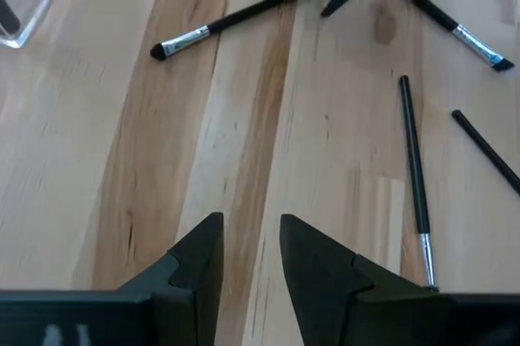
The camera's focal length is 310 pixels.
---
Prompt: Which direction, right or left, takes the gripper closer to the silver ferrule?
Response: right

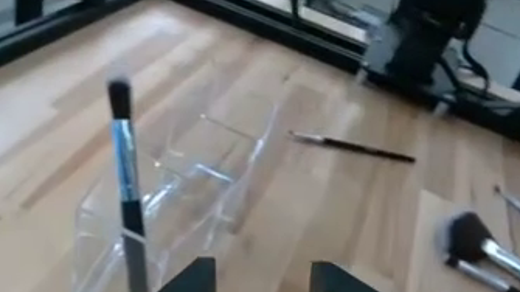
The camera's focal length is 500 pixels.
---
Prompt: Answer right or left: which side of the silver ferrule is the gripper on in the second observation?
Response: right

